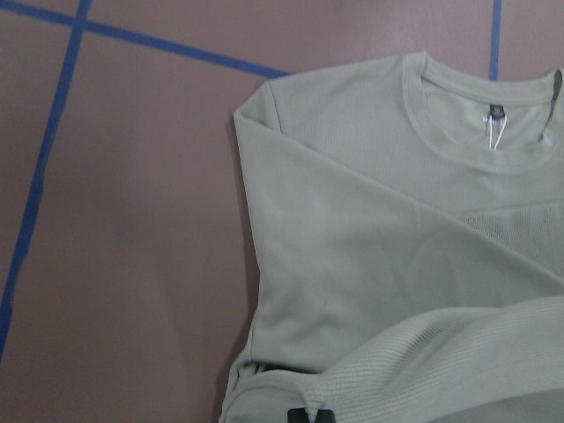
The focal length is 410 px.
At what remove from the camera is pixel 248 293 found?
13.81 inches

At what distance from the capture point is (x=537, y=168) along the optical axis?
0.42 metres

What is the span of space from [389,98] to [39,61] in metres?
0.31

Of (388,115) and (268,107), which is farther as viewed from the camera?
(388,115)

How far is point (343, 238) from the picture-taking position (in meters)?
0.37

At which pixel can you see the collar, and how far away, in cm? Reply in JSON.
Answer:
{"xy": [480, 133], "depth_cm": 41.6}

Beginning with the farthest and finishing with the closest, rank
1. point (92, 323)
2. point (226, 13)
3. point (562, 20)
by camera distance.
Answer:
point (562, 20) → point (226, 13) → point (92, 323)

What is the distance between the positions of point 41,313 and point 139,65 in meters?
0.22

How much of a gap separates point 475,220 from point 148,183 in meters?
0.31

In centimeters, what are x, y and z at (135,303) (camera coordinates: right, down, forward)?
(-11.9, 7.3, 33.2)

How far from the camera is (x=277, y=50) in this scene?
0.38m

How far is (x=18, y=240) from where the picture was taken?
319mm

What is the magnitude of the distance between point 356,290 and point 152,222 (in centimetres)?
18.8

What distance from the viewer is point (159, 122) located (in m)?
0.35

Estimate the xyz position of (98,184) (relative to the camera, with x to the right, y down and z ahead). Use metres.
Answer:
(-0.151, -0.024, 0.337)

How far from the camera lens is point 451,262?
1.290 ft

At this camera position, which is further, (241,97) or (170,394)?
(241,97)

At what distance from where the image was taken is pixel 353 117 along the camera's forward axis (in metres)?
0.38
